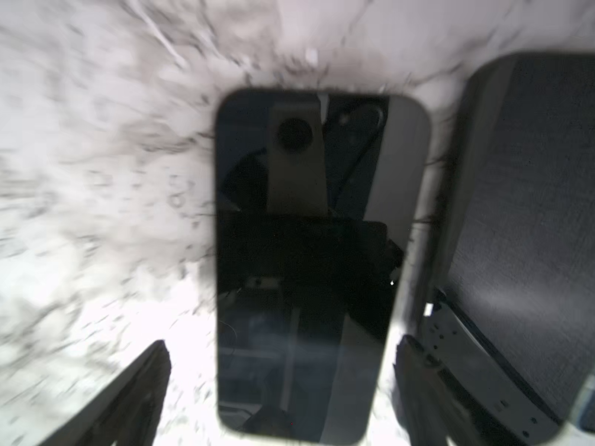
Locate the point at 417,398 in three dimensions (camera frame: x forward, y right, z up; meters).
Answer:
(0.088, 0.039, -0.054)

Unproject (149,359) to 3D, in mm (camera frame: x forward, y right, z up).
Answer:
(80, -49, -42)

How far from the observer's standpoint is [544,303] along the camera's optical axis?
0.340 ft

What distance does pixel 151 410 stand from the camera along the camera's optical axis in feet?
0.267

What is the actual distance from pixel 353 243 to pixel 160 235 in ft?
0.258

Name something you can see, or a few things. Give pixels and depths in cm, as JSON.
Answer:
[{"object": "black phone", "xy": [313, 231], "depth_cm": 9.8}]

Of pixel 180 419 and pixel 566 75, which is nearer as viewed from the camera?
pixel 566 75

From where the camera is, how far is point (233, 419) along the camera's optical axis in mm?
122

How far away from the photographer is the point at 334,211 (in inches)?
3.78

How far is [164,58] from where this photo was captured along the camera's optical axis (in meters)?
0.081

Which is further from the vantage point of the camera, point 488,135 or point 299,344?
point 299,344

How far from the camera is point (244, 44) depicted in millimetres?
81

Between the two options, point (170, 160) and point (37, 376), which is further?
point (37, 376)

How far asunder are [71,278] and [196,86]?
98 mm

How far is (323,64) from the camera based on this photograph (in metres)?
0.084

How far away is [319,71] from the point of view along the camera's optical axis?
0.085 m

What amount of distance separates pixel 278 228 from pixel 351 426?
9.6cm

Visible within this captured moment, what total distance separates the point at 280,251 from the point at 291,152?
3.6cm
